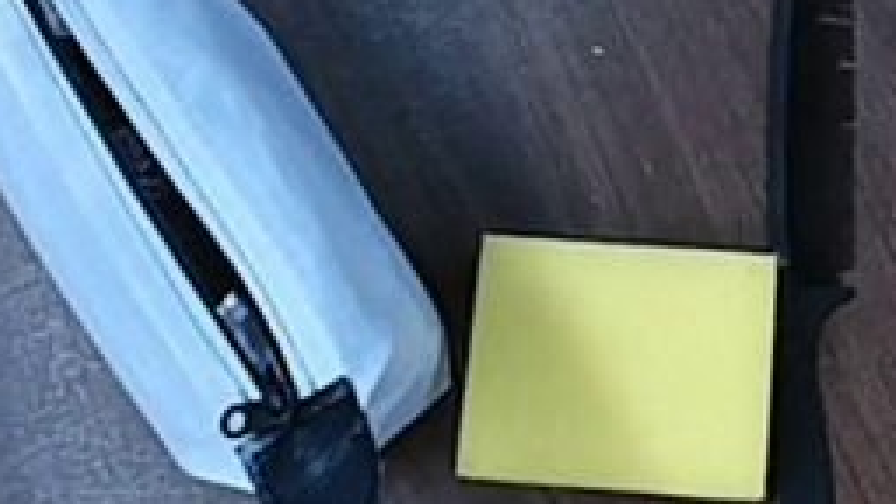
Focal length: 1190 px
Horizontal direction for moving the yellow sponge block seen at (617, 365) to the white pouch? (left/right)
left
Quick check: is the yellow sponge block seen at (617, 365) less than 0.04 meters wide? True or false?
false
If the robot picked up the white pouch, which way would it have to carry it in the image to reach the yellow sponge block seen at (617, 365), down or up?
down
